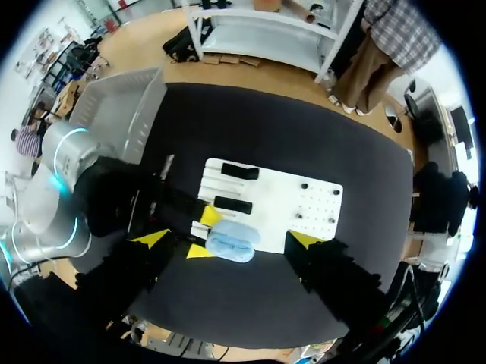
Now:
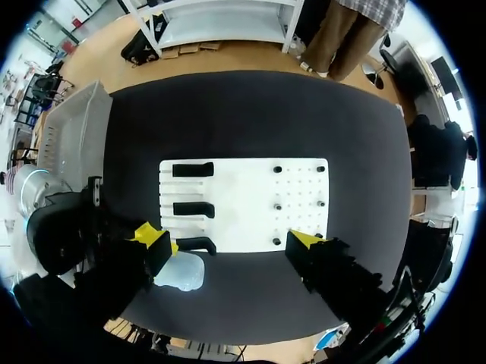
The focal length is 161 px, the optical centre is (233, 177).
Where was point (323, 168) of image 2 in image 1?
[338, 192]
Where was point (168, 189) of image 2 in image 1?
[210, 184]
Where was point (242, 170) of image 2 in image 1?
[277, 180]
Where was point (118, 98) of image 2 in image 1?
[173, 90]
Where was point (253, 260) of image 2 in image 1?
[268, 259]
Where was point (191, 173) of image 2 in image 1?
[237, 174]
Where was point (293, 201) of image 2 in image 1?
[311, 214]
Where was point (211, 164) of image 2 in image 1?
[256, 169]
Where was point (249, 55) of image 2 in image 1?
[284, 78]
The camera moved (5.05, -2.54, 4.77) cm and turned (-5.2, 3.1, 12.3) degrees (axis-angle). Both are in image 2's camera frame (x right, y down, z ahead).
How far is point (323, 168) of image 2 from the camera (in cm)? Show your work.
Match in image 1: (338, 192)
Lens distortion: too large to triangulate
Depth ≈ 24.4 cm
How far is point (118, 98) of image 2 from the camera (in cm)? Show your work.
Match in image 1: (173, 90)
Lens distortion: too large to triangulate
Depth ≈ 27.6 cm
